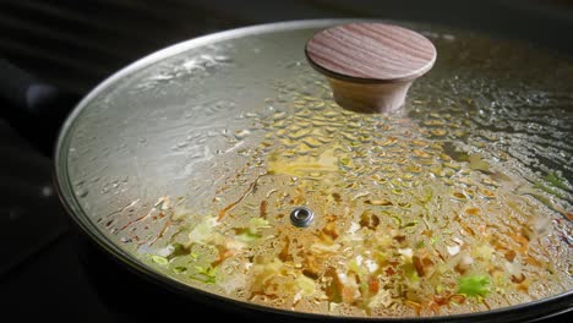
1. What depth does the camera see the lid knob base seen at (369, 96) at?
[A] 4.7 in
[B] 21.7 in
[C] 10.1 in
[B]
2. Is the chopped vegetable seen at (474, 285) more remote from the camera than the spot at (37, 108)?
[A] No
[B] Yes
[A]
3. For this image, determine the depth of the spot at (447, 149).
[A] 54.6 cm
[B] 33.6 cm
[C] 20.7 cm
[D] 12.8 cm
[A]
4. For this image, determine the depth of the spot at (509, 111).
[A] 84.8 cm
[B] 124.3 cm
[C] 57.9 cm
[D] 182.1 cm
[C]
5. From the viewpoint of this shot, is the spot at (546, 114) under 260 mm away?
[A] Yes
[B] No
[B]
